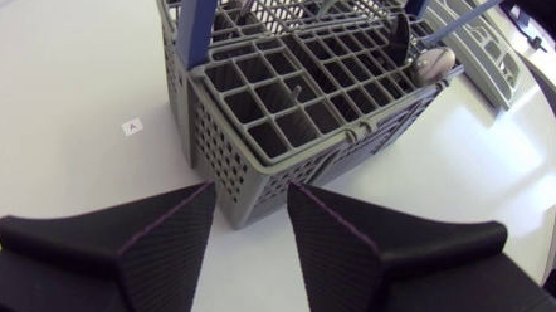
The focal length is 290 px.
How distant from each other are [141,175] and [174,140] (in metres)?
0.044

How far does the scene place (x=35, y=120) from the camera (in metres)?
0.208

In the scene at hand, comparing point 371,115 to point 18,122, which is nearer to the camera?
point 371,115

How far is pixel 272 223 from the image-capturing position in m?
0.229

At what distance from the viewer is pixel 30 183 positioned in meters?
0.182

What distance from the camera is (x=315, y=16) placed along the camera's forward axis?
181mm

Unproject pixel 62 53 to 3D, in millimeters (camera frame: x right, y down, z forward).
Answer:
(-256, -115, 252)

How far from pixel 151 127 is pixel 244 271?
0.491 ft

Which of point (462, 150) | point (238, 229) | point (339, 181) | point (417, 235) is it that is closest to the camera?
point (417, 235)

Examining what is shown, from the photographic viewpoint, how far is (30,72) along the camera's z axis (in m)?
0.228

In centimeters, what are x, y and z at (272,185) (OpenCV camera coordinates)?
(-0.3, 1.6, 15.8)

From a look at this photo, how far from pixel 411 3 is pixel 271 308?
0.287 m

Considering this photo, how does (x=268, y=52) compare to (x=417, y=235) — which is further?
(x=268, y=52)

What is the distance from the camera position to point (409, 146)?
308 millimetres

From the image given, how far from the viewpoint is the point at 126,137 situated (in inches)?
9.06

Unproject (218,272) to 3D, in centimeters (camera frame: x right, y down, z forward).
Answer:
(-4.3, 8.9, 20.0)

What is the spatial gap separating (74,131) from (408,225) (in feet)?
0.891

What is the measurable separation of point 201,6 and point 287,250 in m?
0.185

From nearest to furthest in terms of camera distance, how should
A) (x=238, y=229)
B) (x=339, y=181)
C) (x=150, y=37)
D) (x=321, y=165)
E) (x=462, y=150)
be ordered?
(x=321, y=165), (x=238, y=229), (x=339, y=181), (x=150, y=37), (x=462, y=150)

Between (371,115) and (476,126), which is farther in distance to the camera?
(476,126)

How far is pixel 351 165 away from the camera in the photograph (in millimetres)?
256

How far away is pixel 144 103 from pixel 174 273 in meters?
0.224

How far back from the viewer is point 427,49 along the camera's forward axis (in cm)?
20.2
